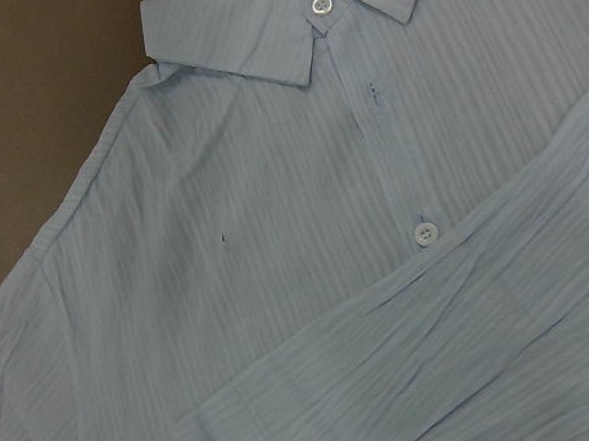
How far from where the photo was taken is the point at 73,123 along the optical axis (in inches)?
16.81

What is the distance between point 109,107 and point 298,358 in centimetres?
21.8

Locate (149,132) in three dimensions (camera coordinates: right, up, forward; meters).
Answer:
(-0.094, 0.057, 0.396)

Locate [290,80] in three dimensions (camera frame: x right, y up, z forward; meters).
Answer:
(-0.002, 0.082, 0.352)

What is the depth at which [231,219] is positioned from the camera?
14.08 inches

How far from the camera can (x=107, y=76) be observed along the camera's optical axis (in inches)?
16.51

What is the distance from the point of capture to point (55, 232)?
1.375 feet

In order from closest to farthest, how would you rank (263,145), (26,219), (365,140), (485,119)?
(485,119) → (365,140) → (263,145) → (26,219)

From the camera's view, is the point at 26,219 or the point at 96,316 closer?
the point at 96,316

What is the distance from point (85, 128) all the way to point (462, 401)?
30.5cm

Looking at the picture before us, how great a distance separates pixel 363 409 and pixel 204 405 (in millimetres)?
98

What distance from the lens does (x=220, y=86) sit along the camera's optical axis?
1.238 ft

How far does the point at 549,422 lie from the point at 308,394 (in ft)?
0.401

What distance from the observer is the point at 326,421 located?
1.013 feet

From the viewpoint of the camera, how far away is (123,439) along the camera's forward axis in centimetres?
36.8

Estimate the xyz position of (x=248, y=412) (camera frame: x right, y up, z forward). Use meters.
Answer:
(-0.026, -0.107, 0.330)

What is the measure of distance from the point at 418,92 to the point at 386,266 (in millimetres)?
95

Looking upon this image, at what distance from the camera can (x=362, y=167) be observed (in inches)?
12.83

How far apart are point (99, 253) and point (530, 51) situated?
289 millimetres

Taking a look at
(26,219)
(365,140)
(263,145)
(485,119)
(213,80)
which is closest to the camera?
(485,119)

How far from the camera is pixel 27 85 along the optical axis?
1.485ft

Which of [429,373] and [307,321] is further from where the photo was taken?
[307,321]

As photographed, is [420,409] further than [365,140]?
No
